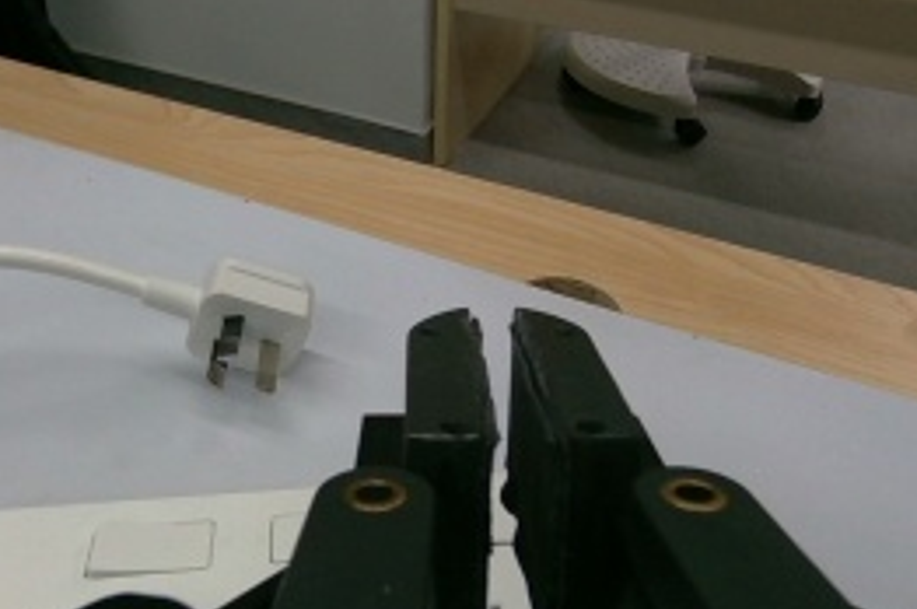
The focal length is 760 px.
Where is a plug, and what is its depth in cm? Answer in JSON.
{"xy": [253, 313], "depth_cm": 24.3}
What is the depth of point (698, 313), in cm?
33.1
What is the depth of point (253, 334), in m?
0.25
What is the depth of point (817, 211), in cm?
153.3
